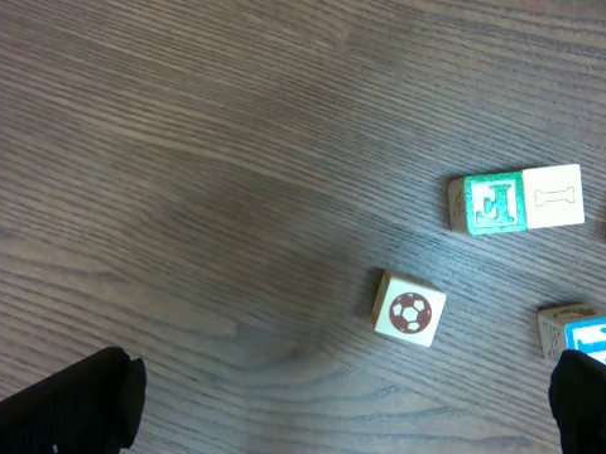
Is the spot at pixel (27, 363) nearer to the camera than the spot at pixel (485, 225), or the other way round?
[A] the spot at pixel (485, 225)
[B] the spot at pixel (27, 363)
A

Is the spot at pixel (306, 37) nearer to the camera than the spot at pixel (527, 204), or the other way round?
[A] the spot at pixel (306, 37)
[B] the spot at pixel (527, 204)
B

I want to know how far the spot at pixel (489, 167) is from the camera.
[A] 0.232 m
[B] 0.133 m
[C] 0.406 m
A

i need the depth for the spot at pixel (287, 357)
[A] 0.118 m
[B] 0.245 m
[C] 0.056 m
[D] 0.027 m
B

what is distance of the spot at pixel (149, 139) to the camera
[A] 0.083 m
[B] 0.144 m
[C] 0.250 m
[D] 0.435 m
C

